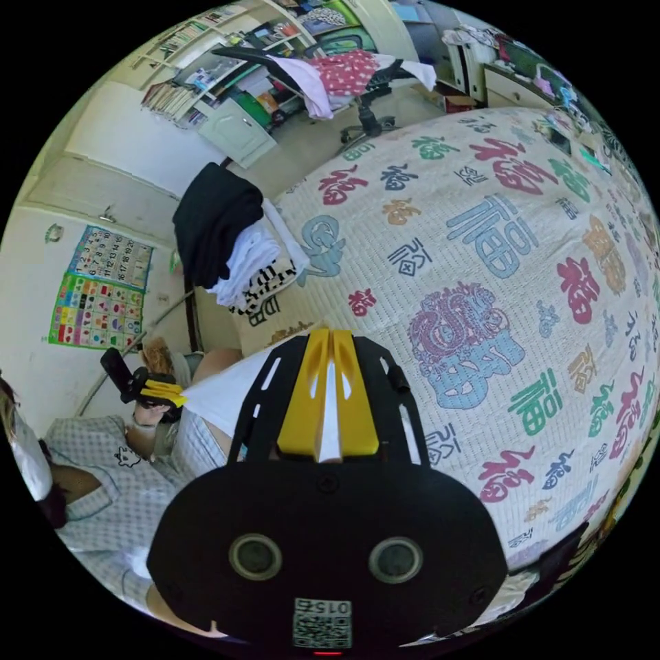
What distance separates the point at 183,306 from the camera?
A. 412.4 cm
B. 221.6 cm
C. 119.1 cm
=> C. 119.1 cm
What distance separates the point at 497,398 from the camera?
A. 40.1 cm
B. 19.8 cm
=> B. 19.8 cm
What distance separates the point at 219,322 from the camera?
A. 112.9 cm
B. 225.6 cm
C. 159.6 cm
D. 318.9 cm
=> A. 112.9 cm
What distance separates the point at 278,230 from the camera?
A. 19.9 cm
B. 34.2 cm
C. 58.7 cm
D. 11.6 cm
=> B. 34.2 cm
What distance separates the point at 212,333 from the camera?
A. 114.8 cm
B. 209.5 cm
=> A. 114.8 cm
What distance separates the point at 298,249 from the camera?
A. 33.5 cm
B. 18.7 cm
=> A. 33.5 cm
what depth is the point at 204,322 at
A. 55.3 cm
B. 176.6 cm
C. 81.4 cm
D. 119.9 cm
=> D. 119.9 cm
